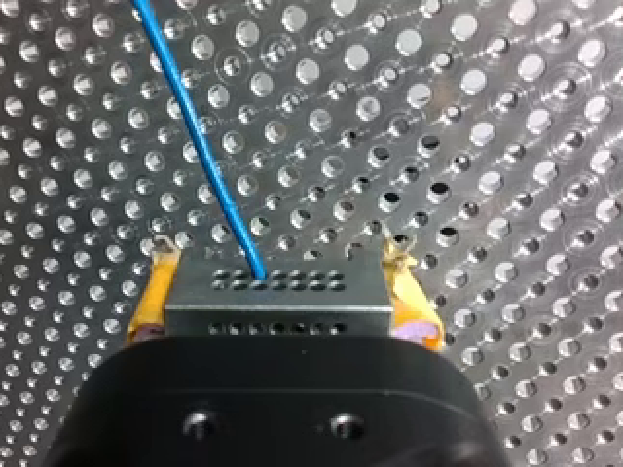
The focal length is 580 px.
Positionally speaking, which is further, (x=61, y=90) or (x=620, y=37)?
(x=61, y=90)

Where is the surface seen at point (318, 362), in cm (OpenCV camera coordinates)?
(0.1, 1.9, 8.6)

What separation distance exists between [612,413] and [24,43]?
0.309m

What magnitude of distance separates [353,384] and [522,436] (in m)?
0.233

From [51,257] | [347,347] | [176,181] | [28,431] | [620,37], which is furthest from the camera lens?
[28,431]

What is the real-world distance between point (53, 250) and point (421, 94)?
20.1 centimetres

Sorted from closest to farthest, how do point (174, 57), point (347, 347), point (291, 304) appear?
point (347, 347) < point (291, 304) < point (174, 57)

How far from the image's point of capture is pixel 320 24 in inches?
8.91

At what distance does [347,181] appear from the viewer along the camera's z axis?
0.819ft

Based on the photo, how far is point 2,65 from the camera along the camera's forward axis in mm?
265

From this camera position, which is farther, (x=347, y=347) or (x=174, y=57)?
(x=174, y=57)

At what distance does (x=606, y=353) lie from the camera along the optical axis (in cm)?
25.5

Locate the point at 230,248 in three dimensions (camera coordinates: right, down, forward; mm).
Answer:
(-39, 7, 276)

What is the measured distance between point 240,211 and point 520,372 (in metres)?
0.146

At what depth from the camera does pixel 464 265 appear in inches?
9.96

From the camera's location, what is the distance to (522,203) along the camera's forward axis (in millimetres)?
237

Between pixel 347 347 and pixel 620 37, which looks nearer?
pixel 347 347

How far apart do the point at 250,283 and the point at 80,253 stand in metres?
0.209

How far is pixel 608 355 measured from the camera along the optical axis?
25.5cm

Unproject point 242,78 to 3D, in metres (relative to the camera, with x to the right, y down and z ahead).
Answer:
(-0.029, -0.064, 0.241)

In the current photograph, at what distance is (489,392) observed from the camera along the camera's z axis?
0.905 feet

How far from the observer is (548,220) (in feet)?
0.781

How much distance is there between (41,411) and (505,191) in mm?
297
